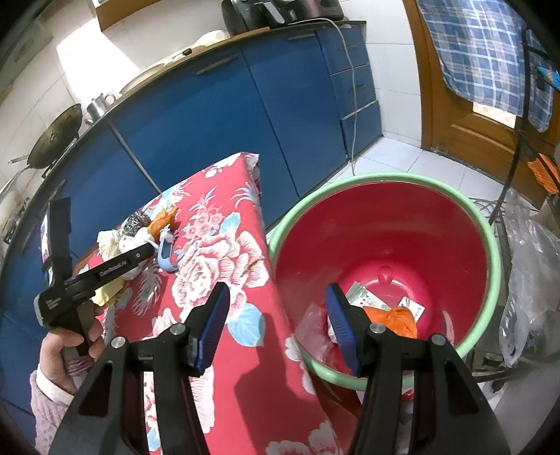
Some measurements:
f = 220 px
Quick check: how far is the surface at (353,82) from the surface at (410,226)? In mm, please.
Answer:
972
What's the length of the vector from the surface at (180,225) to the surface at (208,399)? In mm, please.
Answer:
232
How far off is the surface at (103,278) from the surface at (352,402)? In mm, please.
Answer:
406
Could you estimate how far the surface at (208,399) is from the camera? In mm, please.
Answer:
126
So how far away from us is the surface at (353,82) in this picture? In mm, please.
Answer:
861
